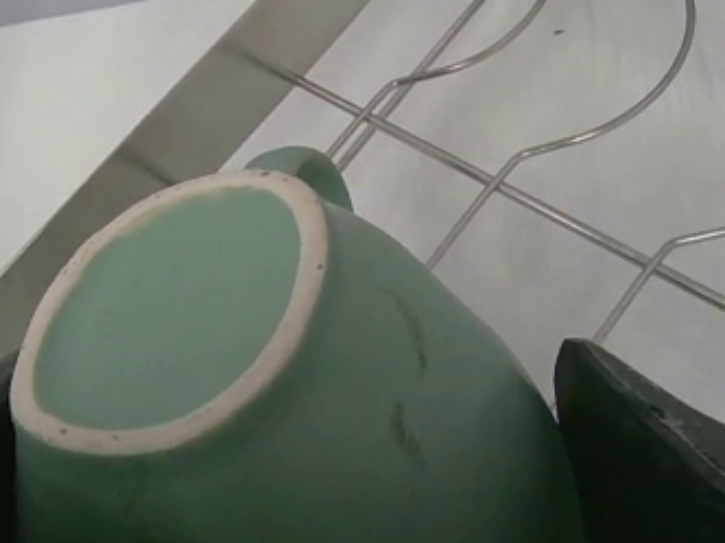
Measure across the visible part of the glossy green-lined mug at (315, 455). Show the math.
True size ≈ 7.0 cm
Edges: (19, 459), (560, 452)
Apparent size = √((560 - 19)² + (459 - 452)²) = 541 px
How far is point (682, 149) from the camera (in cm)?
23.5
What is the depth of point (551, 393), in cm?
21.0
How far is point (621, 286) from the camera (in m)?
0.221
